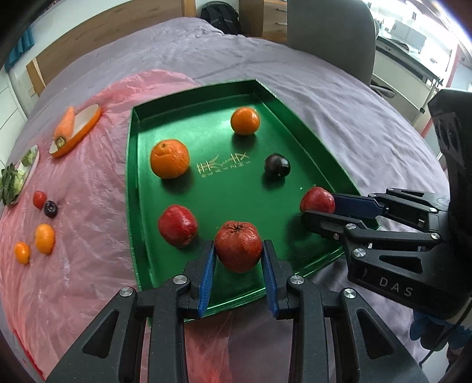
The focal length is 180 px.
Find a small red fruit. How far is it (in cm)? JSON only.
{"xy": [238, 244], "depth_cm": 10.6}
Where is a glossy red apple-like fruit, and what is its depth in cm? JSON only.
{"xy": [318, 200], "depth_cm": 14.2}
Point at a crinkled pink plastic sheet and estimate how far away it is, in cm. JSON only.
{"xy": [91, 239], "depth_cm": 15.5}
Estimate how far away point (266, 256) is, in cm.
10.1
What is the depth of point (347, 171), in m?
0.200
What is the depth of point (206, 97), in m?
0.270
